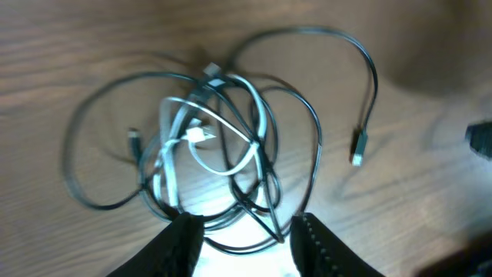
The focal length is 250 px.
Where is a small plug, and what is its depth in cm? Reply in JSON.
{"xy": [359, 141], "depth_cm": 30.5}
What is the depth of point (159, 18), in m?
0.27
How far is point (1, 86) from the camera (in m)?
0.25
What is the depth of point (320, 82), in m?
0.30
